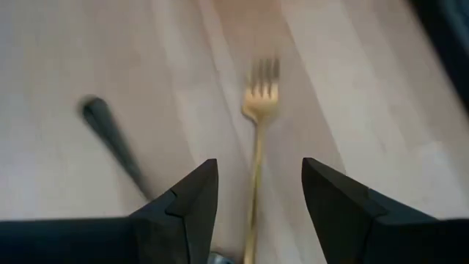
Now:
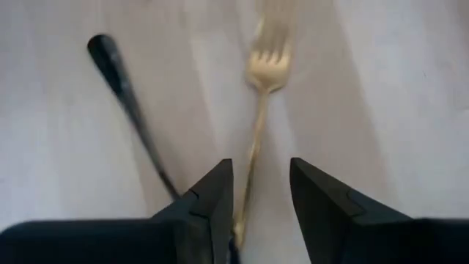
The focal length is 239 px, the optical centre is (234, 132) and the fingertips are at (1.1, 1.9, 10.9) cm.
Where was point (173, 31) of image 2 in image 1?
[159, 89]
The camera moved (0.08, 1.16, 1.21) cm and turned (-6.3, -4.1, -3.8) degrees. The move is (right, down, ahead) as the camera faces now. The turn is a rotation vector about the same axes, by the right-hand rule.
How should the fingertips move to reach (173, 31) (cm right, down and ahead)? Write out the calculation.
Same point in image 1: (159, 89)
Lens distortion: small
Corrected for the turn = (159, 89) rotated by (6.3, 4.1, 3.8) degrees = (180, 58)
Parallax in y = 58 − 31 = 27 px
Pixels from centre = 58 − 132 = -74 px
Depth = (focal length × move down − pixels from centre × move ahead) / parallax = (239 × 1.16 − (-74) × 1.21) / 27 = (277.24 − (-89.54)) / 27 = 366.78 / 27 = 13.6 cm
Right of the camera = (x − centre x) × depth / focal length = (173 − 234) × 13.6 / 239 = -3.5 cm
Down from the camera = (y − centre y) × depth / focal length = (31 − 132) × 13.6 / 239 = -5.7 cm
From the fingertips = (right, down, depth) − fingertips = (-3.5, -5.7, 13.6) − (1.1, 1.9, 10.9) = (-4.6, -7.6, 2.7) cm
Would closing now pinch that exact spot? no
